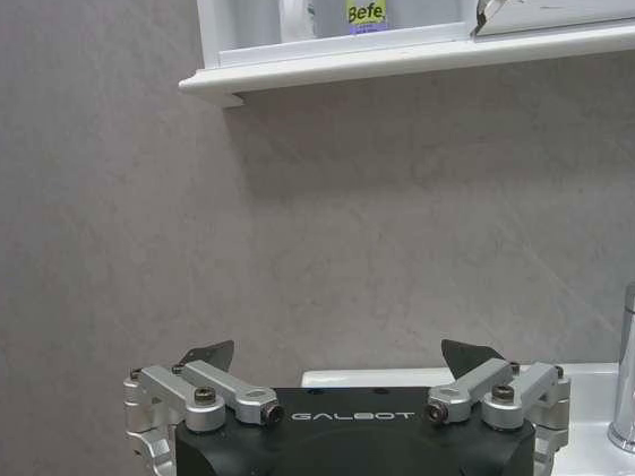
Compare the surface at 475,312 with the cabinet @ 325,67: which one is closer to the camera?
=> cabinet @ 325,67
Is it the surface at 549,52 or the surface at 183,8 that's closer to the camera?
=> surface at 549,52
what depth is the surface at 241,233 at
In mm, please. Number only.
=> 600
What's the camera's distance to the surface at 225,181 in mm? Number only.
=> 591
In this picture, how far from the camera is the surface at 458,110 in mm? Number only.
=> 539
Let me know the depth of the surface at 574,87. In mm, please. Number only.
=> 519
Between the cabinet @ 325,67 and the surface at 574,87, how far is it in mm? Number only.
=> 302
